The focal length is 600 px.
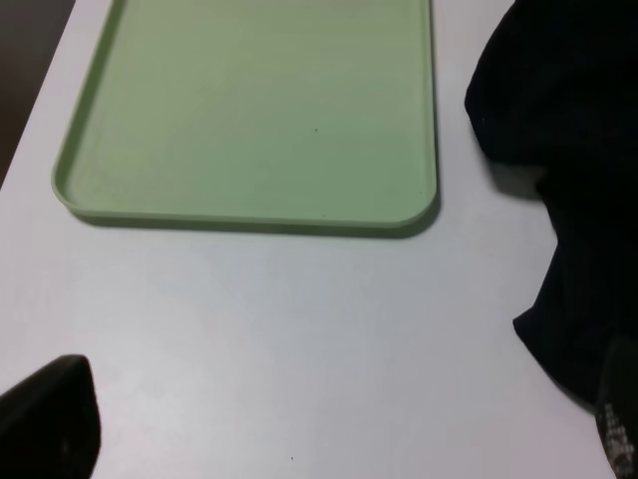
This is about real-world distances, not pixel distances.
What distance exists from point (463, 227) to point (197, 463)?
0.221 meters

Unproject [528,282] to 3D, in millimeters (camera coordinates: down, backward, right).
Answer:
(30, -385, 133)

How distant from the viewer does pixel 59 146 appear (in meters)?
0.453

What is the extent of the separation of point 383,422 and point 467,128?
226mm

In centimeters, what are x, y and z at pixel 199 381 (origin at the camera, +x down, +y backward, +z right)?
(8.6, -36.0, -7.0)

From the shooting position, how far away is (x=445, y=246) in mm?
401

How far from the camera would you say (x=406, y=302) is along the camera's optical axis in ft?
1.250

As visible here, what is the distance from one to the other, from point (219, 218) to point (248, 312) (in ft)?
0.239

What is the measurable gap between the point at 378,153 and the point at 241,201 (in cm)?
10.5

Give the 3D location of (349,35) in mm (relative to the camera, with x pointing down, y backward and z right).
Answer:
(-166, -505, 26)

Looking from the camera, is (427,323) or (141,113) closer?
(427,323)

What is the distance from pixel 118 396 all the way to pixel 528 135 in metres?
0.294

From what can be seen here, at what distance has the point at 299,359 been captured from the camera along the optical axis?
364 millimetres

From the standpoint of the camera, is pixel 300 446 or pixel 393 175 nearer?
pixel 300 446

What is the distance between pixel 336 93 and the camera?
472 mm

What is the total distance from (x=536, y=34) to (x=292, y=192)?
0.184m

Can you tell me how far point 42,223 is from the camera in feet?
1.378

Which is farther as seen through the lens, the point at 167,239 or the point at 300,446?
the point at 167,239

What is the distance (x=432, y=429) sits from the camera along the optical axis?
341 mm

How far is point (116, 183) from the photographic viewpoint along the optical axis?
0.433 metres

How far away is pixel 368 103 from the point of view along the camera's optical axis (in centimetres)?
46.6
